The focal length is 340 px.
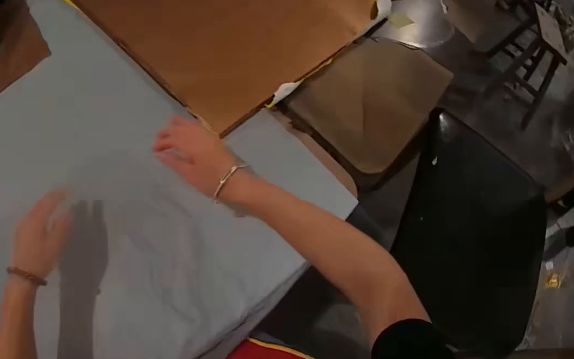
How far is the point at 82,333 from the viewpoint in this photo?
0.363 meters

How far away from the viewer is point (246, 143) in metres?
0.509

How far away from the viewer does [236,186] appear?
0.377 m

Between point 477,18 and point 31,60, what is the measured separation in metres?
1.161

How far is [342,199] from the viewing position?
506 millimetres

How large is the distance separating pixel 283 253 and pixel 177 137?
8.33 inches

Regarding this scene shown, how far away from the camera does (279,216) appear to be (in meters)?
0.364

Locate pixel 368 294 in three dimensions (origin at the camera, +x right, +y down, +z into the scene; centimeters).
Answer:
(8.7, 11.2, 31.6)

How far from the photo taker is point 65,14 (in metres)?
0.562

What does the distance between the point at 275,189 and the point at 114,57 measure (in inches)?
15.91

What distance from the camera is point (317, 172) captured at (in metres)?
0.511

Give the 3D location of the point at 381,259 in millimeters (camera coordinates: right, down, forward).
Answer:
(99, 79, 326)

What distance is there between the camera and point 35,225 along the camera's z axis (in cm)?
30.7

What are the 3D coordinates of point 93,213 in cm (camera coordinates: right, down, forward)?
(-27.9, 5.1, 42.7)

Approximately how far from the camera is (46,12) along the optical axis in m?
0.563
